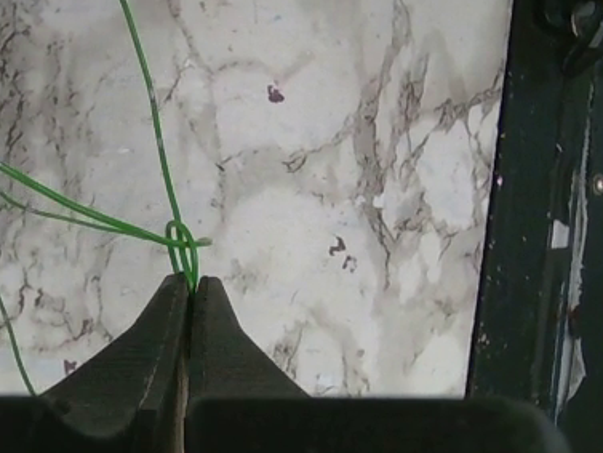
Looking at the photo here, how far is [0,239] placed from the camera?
0.772 feet

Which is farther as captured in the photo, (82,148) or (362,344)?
(362,344)

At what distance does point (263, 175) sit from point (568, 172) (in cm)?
20.3

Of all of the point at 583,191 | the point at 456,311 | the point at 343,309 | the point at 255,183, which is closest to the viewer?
the point at 255,183

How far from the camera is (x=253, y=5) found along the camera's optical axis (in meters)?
0.293

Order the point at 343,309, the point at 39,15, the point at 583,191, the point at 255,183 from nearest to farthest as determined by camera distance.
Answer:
the point at 39,15
the point at 255,183
the point at 343,309
the point at 583,191

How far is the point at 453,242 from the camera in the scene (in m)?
0.349

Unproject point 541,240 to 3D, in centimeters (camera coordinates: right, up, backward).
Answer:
(13.8, -0.8, -38.2)

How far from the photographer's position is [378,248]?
325 millimetres

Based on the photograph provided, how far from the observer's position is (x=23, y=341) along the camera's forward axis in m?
0.239

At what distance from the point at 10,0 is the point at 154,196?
99mm

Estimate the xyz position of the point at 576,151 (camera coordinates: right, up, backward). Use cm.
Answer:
(16.4, 4.6, -39.8)

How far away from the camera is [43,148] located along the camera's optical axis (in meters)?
0.244

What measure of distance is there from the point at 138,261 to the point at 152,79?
0.080 meters

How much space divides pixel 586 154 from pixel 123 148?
28.3cm

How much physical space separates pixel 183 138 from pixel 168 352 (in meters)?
0.191

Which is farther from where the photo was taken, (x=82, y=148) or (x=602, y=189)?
(x=602, y=189)

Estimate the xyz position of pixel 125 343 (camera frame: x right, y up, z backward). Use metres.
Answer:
(-0.028, -0.019, -0.099)

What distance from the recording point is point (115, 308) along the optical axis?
25.8 centimetres

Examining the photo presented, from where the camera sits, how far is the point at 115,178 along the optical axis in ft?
0.849

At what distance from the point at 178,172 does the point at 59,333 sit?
0.279 ft

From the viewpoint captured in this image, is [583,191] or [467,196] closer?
[467,196]

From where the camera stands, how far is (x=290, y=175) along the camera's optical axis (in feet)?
0.986
